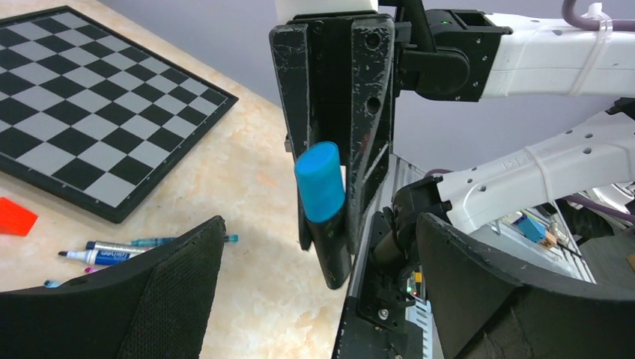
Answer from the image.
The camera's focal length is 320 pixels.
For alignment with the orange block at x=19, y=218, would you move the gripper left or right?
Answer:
left
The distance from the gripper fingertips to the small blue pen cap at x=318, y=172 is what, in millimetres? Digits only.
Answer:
23
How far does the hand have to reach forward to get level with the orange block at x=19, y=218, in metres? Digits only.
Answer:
0.085
